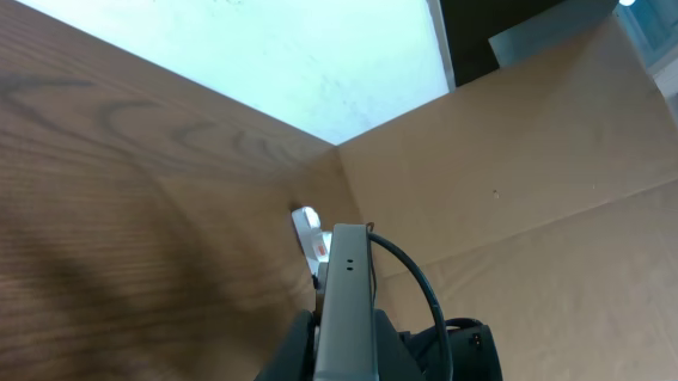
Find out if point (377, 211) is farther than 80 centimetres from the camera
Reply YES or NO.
YES
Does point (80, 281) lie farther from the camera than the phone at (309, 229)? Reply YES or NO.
NO
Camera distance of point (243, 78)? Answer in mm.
631 millimetres
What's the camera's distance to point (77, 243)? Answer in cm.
32.3 centimetres
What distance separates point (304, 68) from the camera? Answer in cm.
66.8 centimetres
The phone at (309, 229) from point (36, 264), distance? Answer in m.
0.449 metres
